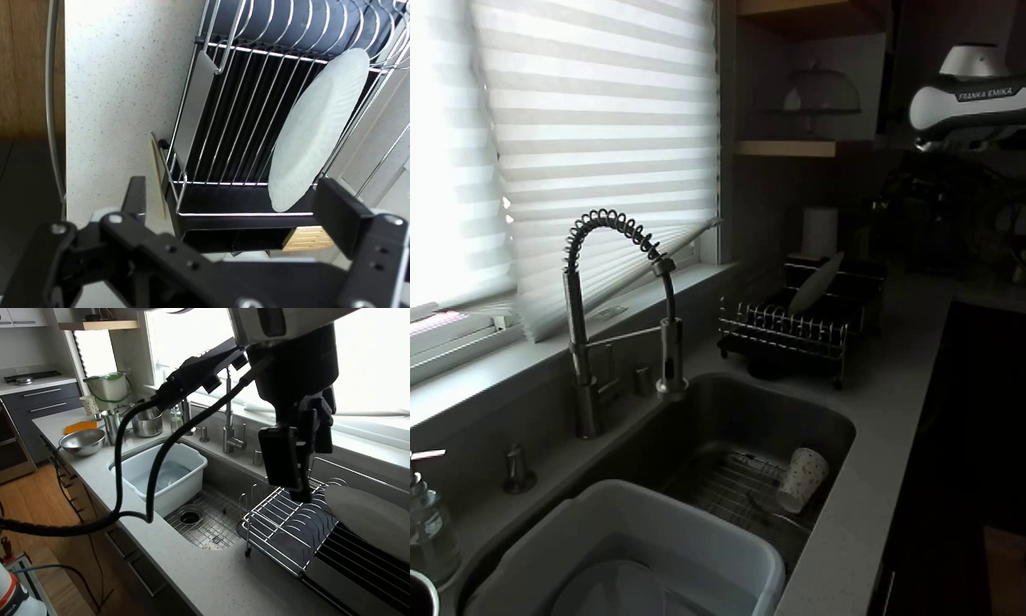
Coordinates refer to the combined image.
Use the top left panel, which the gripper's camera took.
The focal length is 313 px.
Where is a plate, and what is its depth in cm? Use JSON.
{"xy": [316, 133], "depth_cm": 34.0}
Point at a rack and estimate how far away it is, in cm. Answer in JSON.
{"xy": [236, 115], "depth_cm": 47.3}
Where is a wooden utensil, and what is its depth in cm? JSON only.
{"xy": [307, 238], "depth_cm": 53.1}
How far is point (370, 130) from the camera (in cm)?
68.1
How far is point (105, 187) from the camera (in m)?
0.621
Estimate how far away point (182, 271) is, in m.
0.082
